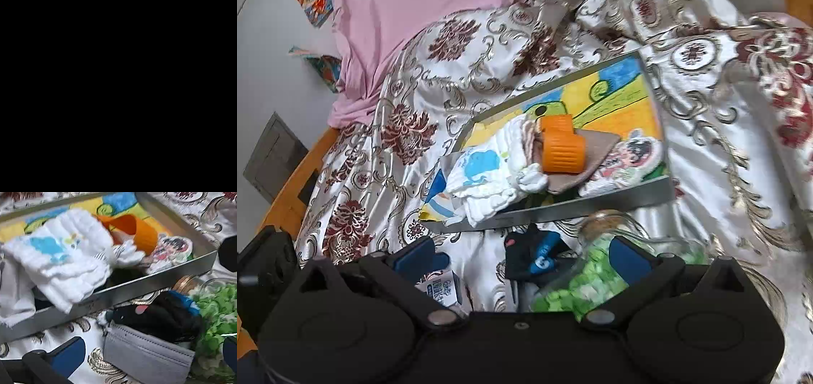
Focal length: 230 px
How far does the grey face mask near [148, 357] lie from the point of view of this shot? Round it. Don't use digits. -> nineteen centimetres
Compare the depth of the grey garment near [6, 284] and the point at [214, 276]. Which is farther? -> the point at [214, 276]
Say which is more distant from the camera: the orange cup near [133, 227] or the white folded cloth near [63, 260]. -> the orange cup
how much deeper in the frame is the point at [29, 220] than the point at [132, 245]
Round it. Don't use digits. -> fifteen centimetres
